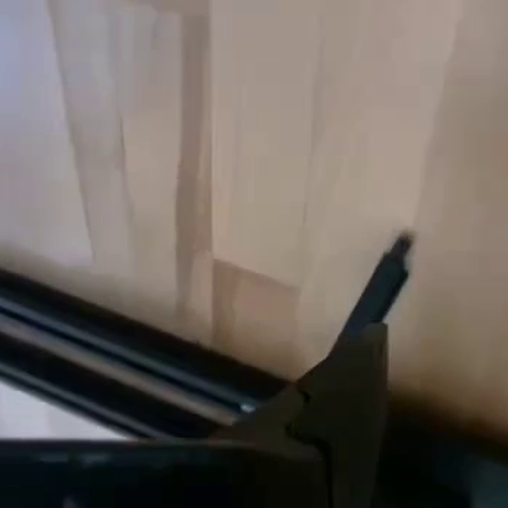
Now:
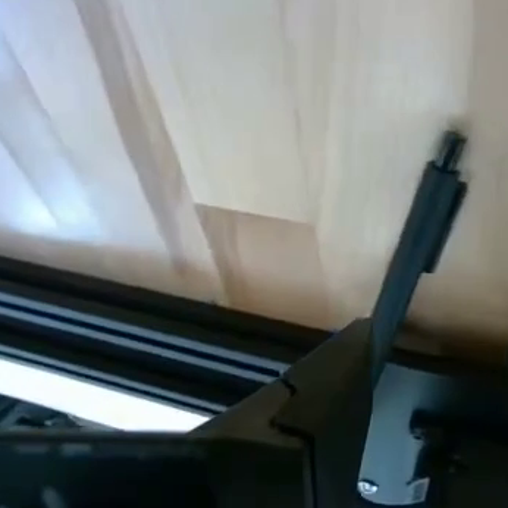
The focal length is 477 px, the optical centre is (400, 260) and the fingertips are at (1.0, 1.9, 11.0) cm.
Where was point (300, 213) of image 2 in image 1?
[292, 278]
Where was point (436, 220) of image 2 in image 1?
[384, 295]
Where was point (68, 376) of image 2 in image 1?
[43, 398]
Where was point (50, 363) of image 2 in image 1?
[32, 382]
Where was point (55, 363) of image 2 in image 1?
[36, 382]
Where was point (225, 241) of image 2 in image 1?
[226, 293]
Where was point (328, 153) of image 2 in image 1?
[320, 238]
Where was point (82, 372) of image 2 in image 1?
[61, 394]
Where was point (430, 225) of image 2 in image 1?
[380, 297]
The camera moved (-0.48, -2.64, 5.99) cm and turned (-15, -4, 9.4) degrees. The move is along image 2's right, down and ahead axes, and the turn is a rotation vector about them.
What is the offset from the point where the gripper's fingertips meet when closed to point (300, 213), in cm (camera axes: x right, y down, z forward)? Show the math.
In image 1: (292, 278)
Lens distortion: small
Without the rotation = (292, 278) rotated by (15, 4, -9.4) degrees = (319, 167)
Disparity in y = 167 − 213 = -46 px
Pixels from centre = 167 − 260 = -93 px
Depth = (focal length × move down − pixels from centre × move ahead) ÷ disparity = (477 × (-2.64) − (-93) × 5.99) ÷ (-46) = (-1259.28 − (-557.07)) ÷ (-46) = -702.21 ÷ (-46) = 15.3 cm
Right of the camera = (x − centre x) × depth ÷ focal length = (300 − 400) × 15.3 ÷ 477 = -3.2 cm
Down from the camera = (y − centre y) × depth ÷ focal length = (213 − 260) × 15.3 ÷ 477 = -1.5 cm
Offset = (right, down, depth) − fingertips = (-3.2, -1.5, 15.3) − (1.0, 1.9, 11.0) = (-4.2, -3.4, 4.3) cm
Between the fingers? no
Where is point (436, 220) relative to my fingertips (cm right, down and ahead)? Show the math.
In image 1: (384, 295)
Lens distortion: small
Without the rotation = (384, 295) rotated by (15, 4, -9.4) degrees = (413, 169)
Disparity in y = 169 − 220 = -51 px
Pixels from centre = 169 − 260 = -91 px
Depth = (focal length × move down − pixels from centre × move ahead) ÷ disparity = (477 × (-2.64) − (-91) × 5.99) ÷ (-51) = (-1259.28 − (-545.09)) ÷ (-51) = -714.19 ÷ (-51) = 14.0 cm
Right of the camera = (x − centre x) × depth ÷ focal length = (436 − 400) × 14.0 ÷ 477 = 1.1 cm
Down from the camera = (y − centre y) × depth ÷ focal length = (220 − 260) × 14.0 ÷ 477 = -1.2 cm
Offset = (right, down, depth) − fingertips = (1.1, -1.2, 14.0) − (1.0, 1.9, 11.0) = (0.1, -3.1, 3.0) cm
Between the fingers? no
